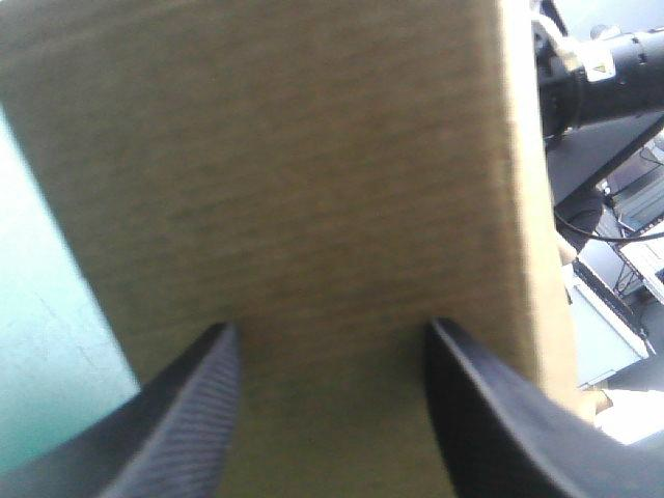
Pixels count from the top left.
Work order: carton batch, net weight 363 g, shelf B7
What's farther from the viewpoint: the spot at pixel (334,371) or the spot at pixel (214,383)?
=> the spot at pixel (334,371)
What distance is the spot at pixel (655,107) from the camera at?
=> 35.9 centimetres
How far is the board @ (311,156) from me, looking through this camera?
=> 10.7 centimetres
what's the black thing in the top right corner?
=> what looks like part of a robot arm
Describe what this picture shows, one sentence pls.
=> A close-up of a flat brown, box-like object filling most of the view, with blurry dark gripper fingers at the bottom, a teal surface on the left and black equipment at the upper right.
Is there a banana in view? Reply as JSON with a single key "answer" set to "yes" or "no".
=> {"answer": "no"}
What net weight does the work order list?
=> 363 g
